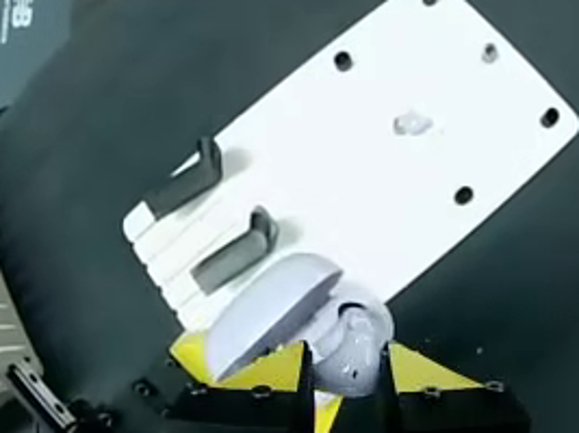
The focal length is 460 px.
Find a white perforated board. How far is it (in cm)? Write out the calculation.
Position in the image: (361, 150)
Edge pixels: (271, 92), (424, 271)
Span in pixels = √((424 - 271)² + (271 - 92)²) = 235 px
Actual span ≈ 15.9 cm
Distance from the camera = focal length · actual span / span in pixels = 460 · 15.9 / 235 = 31.1 cm
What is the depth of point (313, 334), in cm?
11.1
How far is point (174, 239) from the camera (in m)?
0.302
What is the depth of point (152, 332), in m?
0.301
